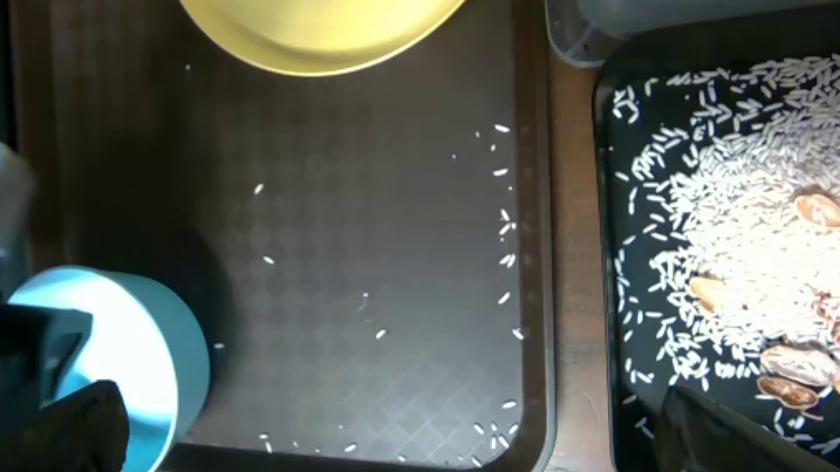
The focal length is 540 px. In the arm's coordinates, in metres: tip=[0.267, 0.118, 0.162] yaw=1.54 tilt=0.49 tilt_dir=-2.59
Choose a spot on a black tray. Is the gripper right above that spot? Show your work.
Black tray: pixel (638, 438)
Where the gripper would land: (485, 298)
Gap right in the picture ≈ 0.069 m
Gap up in the picture ≈ -0.061 m
Picture right, in the arm's axes = (cos(yaw), sin(yaw)) = (cos(1.54), sin(1.54)) = (0.031, 1.000)
Picture up, in the arm's axes = (-sin(yaw), cos(yaw)) = (-1.000, 0.031)
Move = gap right × picture right + gap up × picture up = 0.069 × (0.031, 1.000) + (-0.061) × (-1.000, 0.031) = (0.063, 0.067) m
New position = tip + move = (0.267, 0.118) + (0.063, 0.067) = (0.330, 0.185) m
Length of the move = √(0.063² + 0.067²) = 0.092 m
Lined up (within 0.02 m)? 0.092 ≥ 0.02, so no
